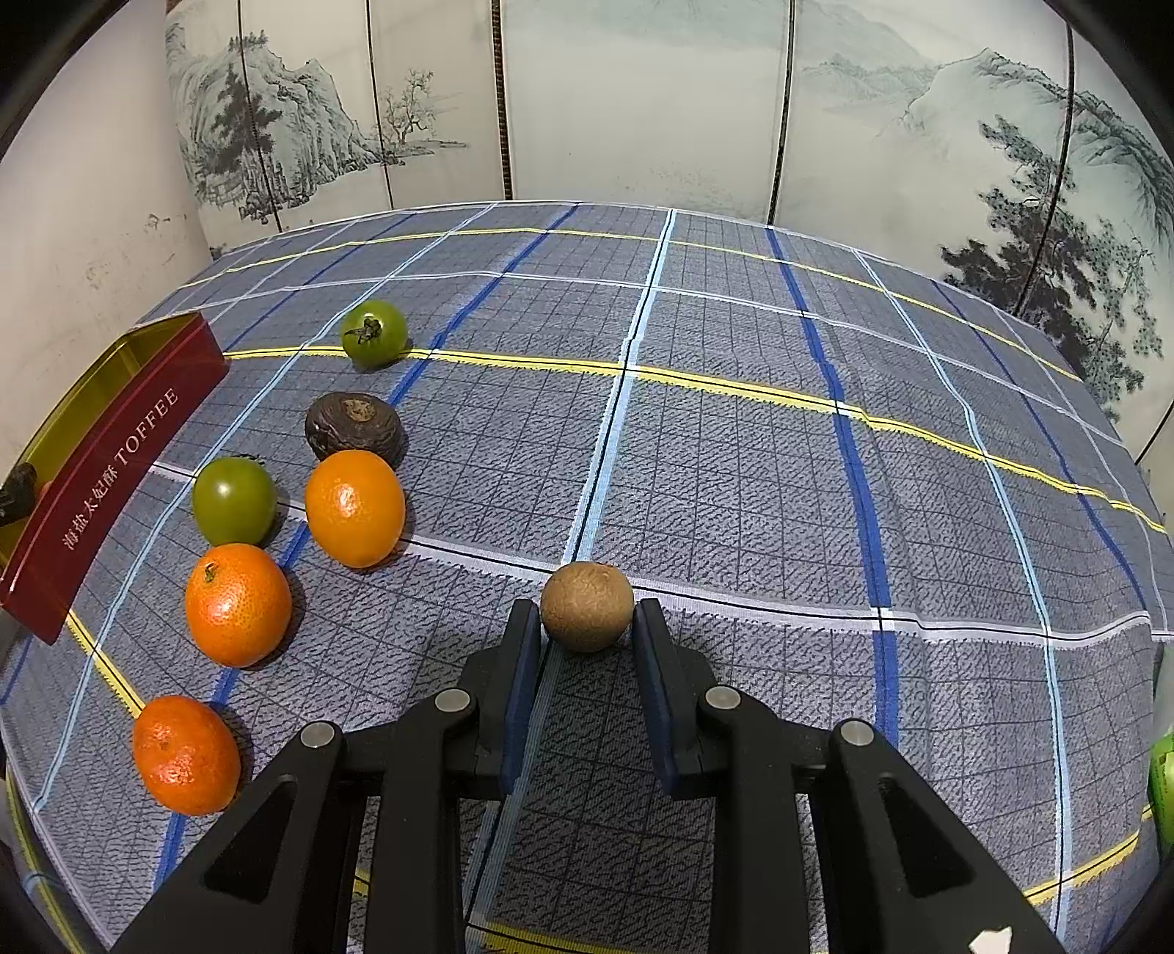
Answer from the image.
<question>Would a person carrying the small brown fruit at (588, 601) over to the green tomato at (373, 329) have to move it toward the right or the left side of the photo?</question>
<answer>left</answer>
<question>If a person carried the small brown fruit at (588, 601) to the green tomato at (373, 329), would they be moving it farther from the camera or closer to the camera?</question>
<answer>farther</answer>
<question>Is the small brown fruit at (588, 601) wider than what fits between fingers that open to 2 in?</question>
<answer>no</answer>
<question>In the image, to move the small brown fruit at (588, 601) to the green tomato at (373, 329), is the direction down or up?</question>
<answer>up</answer>
